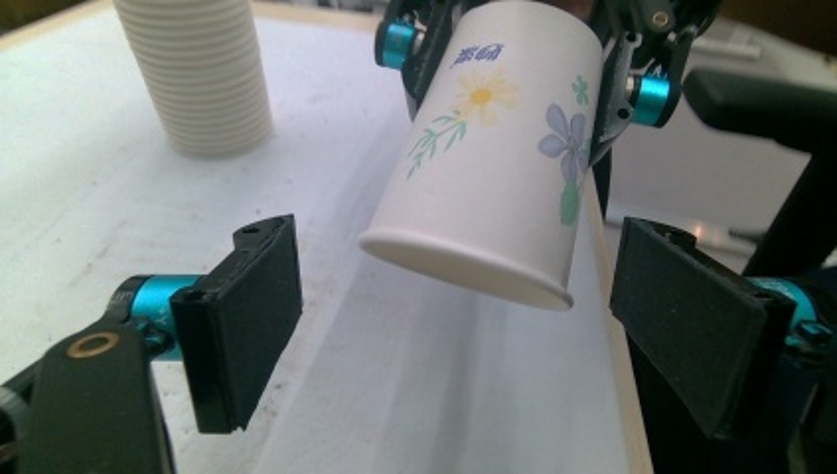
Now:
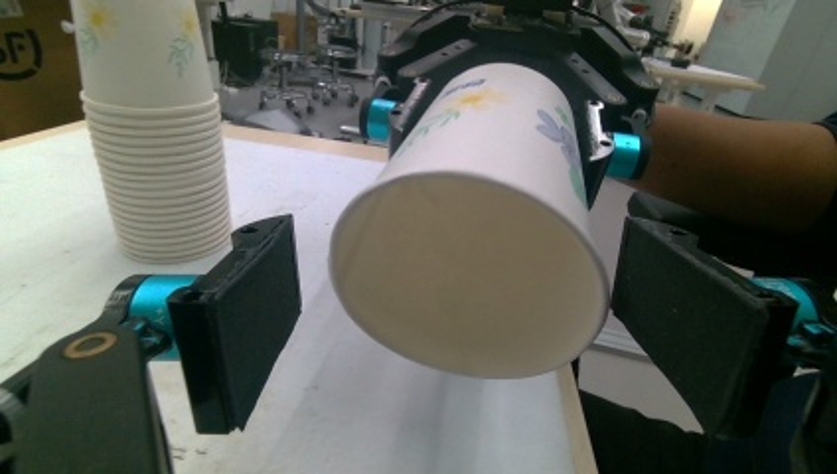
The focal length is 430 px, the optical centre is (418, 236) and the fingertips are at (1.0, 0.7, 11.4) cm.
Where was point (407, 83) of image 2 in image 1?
out of view
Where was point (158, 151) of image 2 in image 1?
[192, 43]
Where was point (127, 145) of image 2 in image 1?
[160, 37]
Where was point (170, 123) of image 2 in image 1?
[202, 11]
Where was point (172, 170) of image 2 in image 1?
[210, 63]
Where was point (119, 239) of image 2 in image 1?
[167, 135]
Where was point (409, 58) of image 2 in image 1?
out of view
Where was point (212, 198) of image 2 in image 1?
[251, 90]
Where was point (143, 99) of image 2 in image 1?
out of view
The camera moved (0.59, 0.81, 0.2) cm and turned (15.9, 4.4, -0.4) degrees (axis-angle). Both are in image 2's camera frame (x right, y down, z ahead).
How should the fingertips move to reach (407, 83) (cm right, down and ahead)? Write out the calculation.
Match in image 1: out of view, so can't triangulate
Estimated depth ~ 17.1 cm
Right of the camera = (x - centre x) * depth / focal length = (407 - 418) * 17.1 / 430 = -0.4 cm
Down from the camera = (y - centre y) * depth / focal length = (83 - 236) * 17.1 / 430 = -6.1 cm
From the fingertips = (right, down, depth) - fingertips = (-0.4, -6.1, 17.1) - (1.0, 0.7, 11.4) = (-1.4, -6.8, 5.7) cm
Is that point where the fingertips would close? no
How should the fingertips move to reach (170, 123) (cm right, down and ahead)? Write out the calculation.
Match in image 1: (202, 11)
Lens distortion: small, but there's too little parallax to triangulate reliably
Estimated depth ~ 24.1 cm
Right of the camera = (x - centre x) * depth / focal length = (170 - 418) * 24.1 / 430 = -13.9 cm
Down from the camera = (y - centre y) * depth / focal length = (123 - 236) * 24.1 / 430 = -6.3 cm
From the fingertips = (right, down, depth) - fingertips = (-13.9, -6.3, 24.1) - (1.0, 0.7, 11.4) = (-14.9, -7.0, 12.7) cm
Is that point where the fingertips would close? no
